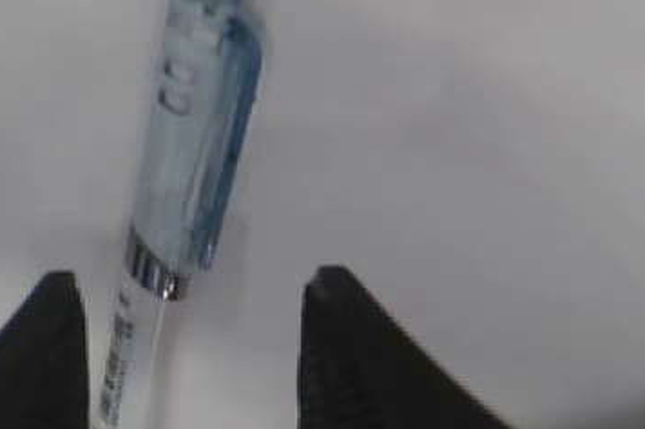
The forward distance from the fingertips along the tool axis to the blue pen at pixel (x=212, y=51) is 0.028 meters.
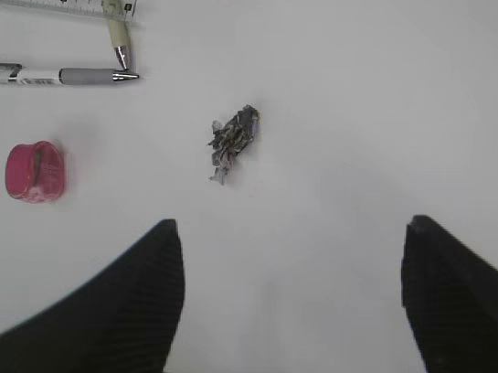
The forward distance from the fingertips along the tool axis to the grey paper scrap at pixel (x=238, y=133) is 0.173 meters.
